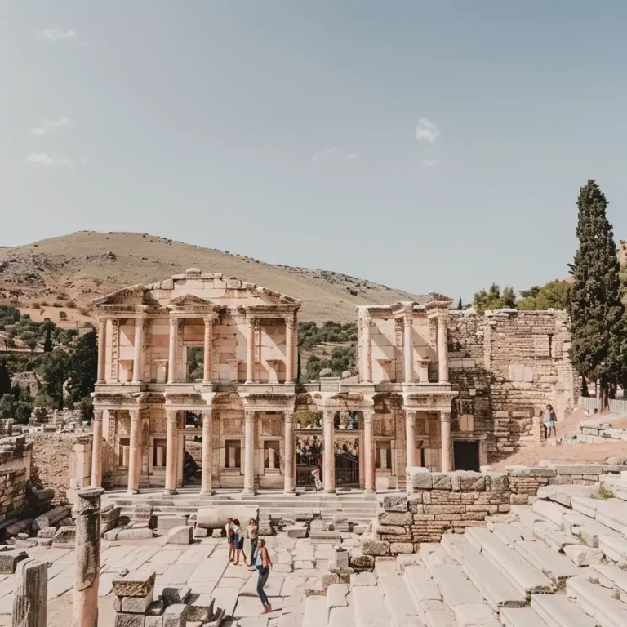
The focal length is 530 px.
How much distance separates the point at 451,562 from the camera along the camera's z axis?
34.7ft

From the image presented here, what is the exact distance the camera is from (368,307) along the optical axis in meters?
23.9

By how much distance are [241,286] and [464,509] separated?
14.7 metres

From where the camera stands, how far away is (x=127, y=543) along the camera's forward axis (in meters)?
18.1

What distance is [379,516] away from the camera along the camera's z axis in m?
12.7

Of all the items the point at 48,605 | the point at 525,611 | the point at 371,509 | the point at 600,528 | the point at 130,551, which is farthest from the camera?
the point at 371,509

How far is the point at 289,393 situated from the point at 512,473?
11147 mm

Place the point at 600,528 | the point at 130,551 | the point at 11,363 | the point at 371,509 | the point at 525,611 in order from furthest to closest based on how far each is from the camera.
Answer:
the point at 11,363 > the point at 371,509 > the point at 130,551 > the point at 600,528 > the point at 525,611

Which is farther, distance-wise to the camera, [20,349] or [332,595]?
[20,349]

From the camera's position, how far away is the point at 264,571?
488 inches

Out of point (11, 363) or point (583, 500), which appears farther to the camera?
point (11, 363)

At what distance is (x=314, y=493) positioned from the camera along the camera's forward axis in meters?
21.9

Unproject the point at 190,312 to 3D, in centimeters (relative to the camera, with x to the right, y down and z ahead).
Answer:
(-531, -5, 2294)

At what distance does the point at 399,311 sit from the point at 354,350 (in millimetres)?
39363

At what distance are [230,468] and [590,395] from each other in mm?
18419

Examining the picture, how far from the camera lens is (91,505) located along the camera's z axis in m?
11.6

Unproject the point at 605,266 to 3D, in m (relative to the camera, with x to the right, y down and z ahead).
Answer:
(13.56, -2.18, 24.69)

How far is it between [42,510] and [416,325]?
57.8 ft

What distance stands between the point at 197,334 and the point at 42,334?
55.2 metres

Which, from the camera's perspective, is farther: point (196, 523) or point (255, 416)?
point (255, 416)

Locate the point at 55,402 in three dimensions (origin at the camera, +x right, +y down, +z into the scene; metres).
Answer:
(-22.54, 7.73, 46.34)

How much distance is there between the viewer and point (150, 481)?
2372 centimetres

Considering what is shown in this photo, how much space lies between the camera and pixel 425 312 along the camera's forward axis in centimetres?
2405
